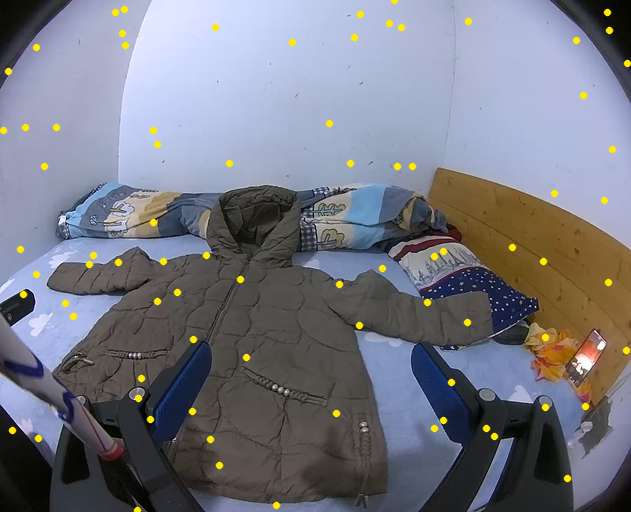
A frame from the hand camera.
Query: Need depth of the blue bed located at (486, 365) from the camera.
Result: Approximately 429 millimetres.
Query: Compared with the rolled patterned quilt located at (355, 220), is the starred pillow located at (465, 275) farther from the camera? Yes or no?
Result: No
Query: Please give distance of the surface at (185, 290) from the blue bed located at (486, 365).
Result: Looks like 711 millimetres.
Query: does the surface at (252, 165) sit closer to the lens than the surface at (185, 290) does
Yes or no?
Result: No
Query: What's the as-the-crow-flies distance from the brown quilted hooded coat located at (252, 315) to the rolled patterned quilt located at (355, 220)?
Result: Around 543 millimetres, point to point.
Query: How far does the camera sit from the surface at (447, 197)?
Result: Somewhere near 1096 millimetres.
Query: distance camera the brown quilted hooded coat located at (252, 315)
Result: Its depth is about 464 millimetres.
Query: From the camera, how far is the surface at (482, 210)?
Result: I'd estimate 845 millimetres.
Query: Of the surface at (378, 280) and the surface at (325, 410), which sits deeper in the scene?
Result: the surface at (378, 280)
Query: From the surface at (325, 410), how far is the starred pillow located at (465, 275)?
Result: Roughly 606 millimetres in a straight line.
